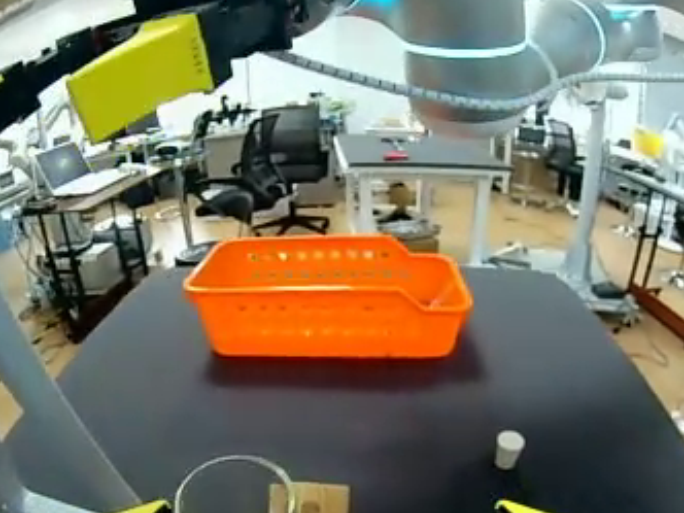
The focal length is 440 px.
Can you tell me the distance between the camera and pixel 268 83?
4874mm

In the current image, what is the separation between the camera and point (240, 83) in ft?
16.106

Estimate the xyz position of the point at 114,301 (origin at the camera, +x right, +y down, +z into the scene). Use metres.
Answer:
(-1.302, 0.212, 2.264)

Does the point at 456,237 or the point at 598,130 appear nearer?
the point at 598,130

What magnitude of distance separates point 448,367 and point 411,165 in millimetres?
1354

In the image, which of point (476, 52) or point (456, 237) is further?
point (456, 237)

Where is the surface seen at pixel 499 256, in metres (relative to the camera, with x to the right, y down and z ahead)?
(0.910, -0.025, 2.432)

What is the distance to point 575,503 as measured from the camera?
0.261 meters

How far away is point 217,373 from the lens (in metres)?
0.430

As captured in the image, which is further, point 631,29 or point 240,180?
point 240,180

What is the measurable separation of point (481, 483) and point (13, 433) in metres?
0.454

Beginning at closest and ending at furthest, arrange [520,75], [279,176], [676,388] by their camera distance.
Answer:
[520,75]
[676,388]
[279,176]

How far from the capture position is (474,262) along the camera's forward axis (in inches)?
77.82

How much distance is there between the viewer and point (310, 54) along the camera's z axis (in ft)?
15.506

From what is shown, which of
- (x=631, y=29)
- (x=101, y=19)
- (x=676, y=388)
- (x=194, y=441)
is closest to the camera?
(x=194, y=441)

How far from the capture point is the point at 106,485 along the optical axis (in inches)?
7.98

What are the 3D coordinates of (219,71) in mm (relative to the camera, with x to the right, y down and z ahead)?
(-37, -60, 125)

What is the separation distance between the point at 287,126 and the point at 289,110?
0.161 meters

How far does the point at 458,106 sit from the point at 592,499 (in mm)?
318

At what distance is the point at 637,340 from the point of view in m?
1.839

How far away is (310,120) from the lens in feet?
10.571

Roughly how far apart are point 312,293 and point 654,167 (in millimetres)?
4830

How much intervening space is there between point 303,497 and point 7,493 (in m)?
0.254
